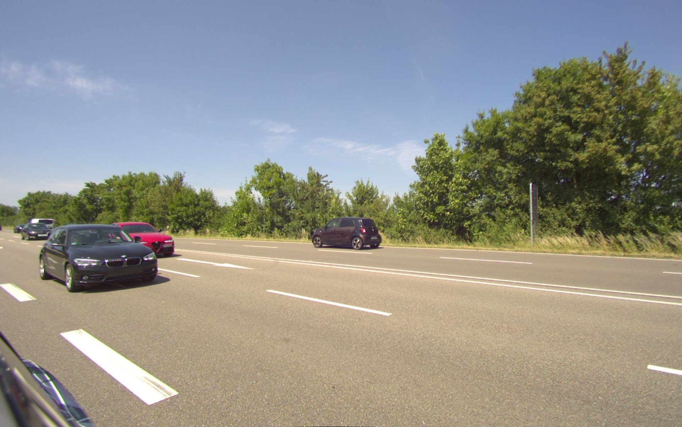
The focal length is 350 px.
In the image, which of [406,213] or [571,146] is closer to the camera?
[571,146]

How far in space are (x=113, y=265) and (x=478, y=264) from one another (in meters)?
10.1

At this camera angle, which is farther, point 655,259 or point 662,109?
point 662,109

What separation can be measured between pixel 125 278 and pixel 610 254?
53.0ft

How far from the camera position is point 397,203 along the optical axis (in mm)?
26004

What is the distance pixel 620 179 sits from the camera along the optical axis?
1627 cm

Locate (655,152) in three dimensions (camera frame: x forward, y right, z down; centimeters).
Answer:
(1440, 1302, -236)

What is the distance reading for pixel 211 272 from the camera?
33.9ft

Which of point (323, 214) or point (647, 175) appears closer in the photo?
point (647, 175)

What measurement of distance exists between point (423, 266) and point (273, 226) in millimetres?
23475

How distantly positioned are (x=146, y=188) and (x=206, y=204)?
50.0ft

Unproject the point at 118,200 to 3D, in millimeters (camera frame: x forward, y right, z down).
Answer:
(53264, -32633, -1669)

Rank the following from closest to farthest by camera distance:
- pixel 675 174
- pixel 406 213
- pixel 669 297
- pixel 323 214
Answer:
pixel 669 297 < pixel 675 174 < pixel 406 213 < pixel 323 214

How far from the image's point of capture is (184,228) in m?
41.0

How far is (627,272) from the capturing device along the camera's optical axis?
9030mm

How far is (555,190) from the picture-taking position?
58.7 ft

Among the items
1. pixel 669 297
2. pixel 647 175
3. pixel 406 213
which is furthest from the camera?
pixel 406 213

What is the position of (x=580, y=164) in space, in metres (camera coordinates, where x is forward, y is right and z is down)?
(16.35, 11.32, -2.14)

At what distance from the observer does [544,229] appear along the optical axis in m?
18.9

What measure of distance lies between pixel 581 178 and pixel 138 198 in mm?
51696

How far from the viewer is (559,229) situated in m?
17.1

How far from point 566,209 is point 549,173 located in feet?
7.20

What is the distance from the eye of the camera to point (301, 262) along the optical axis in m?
12.3
